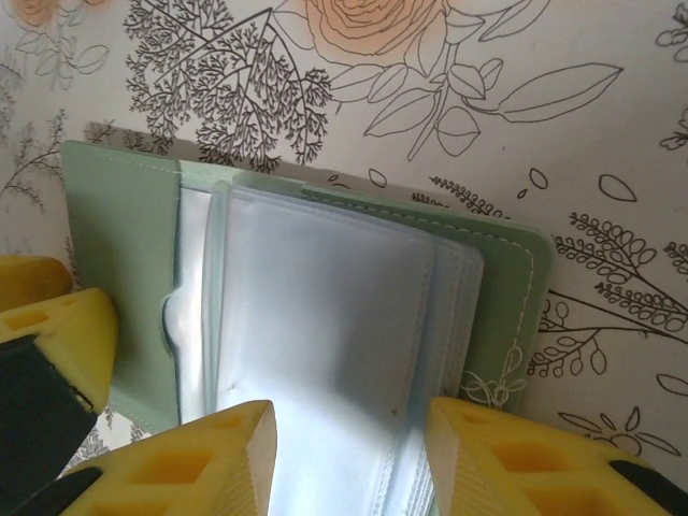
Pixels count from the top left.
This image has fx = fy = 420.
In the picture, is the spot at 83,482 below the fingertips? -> Yes.
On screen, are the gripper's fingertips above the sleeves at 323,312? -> No.
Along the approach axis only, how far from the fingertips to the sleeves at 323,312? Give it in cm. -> 1.8 cm.
